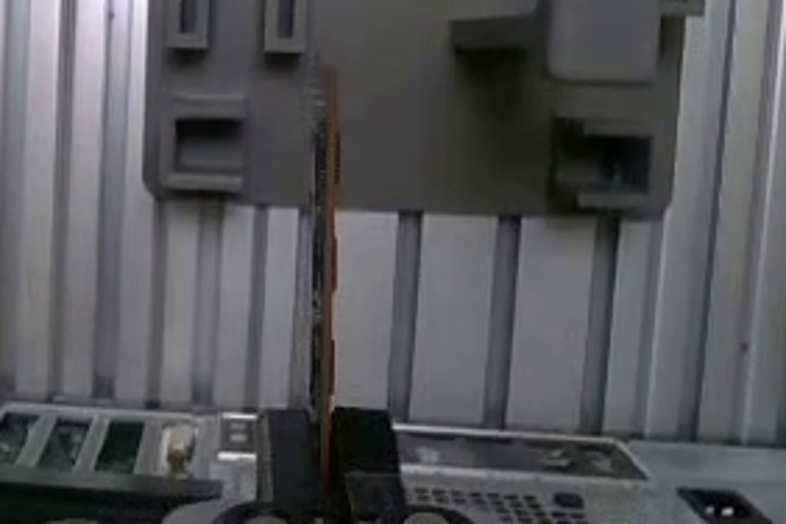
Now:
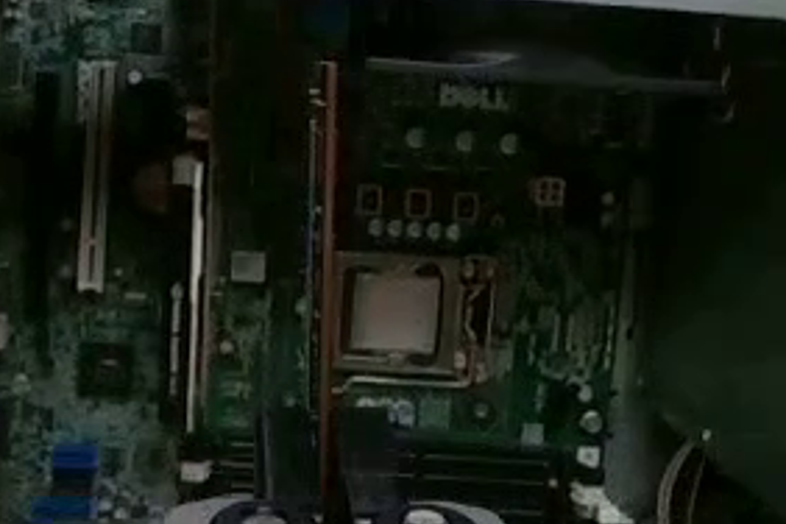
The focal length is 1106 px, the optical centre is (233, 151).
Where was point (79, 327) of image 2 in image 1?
out of view
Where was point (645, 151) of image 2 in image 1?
out of view
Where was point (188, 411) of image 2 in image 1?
out of view
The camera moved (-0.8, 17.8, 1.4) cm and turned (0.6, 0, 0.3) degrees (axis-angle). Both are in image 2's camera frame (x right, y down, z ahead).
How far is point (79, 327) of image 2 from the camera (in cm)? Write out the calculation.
Same point in image 1: out of view, so can't triangulate
Depth by eye ≈ 42.8 cm
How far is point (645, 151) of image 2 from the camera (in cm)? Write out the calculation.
Same point in image 1: out of view, so can't triangulate
Depth by eye ≈ 42.4 cm
